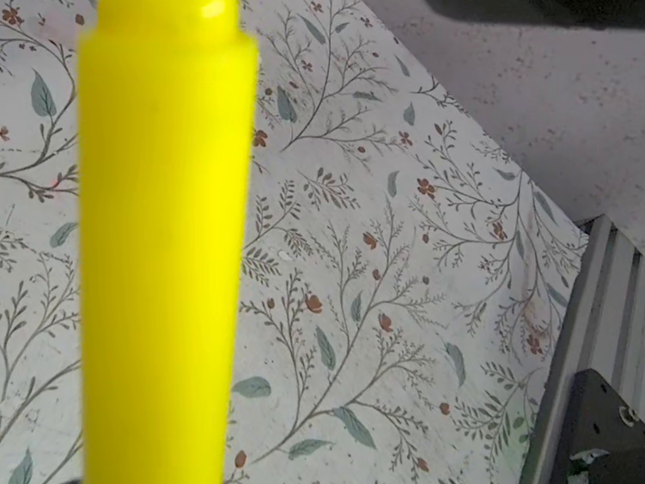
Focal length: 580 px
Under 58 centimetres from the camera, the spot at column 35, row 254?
yes
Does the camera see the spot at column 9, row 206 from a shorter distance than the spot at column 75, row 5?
yes
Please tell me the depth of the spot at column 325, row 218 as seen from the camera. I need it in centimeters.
41.6
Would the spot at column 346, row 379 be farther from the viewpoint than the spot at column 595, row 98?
no
